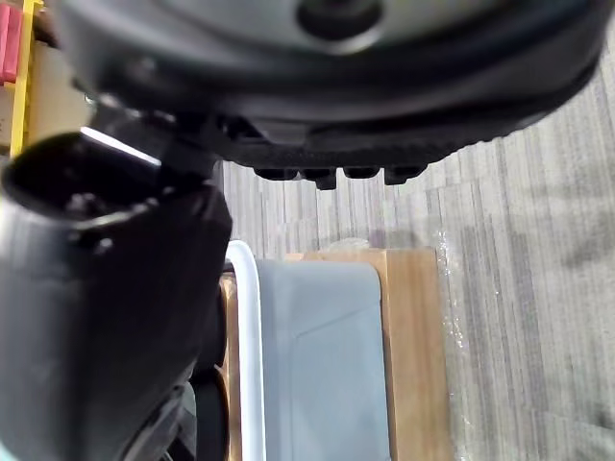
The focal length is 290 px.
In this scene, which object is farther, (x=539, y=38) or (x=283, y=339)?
(x=283, y=339)

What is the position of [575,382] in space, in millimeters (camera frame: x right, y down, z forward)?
(463, 263, 509)

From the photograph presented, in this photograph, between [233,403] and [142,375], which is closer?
[142,375]

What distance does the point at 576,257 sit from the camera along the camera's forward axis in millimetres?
503

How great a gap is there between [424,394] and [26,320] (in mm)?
863

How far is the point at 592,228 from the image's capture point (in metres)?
0.484

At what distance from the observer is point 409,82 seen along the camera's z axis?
0.152ft

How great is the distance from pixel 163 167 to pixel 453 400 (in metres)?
0.825

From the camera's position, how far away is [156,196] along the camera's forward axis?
0.058m

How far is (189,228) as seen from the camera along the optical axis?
2.52 inches

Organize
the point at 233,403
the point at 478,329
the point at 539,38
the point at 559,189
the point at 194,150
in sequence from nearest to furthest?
the point at 539,38
the point at 194,150
the point at 233,403
the point at 559,189
the point at 478,329

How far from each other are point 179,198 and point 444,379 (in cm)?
81.1

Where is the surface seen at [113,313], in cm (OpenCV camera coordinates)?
(-3.8, 1.5, 5.5)

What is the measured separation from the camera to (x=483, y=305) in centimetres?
62.5

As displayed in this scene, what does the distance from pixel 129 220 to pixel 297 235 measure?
110.3cm

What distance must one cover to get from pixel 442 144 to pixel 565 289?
628 mm

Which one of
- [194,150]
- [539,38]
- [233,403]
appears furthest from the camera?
[233,403]

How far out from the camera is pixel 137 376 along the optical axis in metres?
0.065

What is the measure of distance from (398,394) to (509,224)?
46.7 centimetres

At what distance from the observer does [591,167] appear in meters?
0.480

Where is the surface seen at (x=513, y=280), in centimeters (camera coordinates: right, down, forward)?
(39.6, 9.1, 58.0)

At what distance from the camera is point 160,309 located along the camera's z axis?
0.064m

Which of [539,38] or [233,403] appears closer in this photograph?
[539,38]
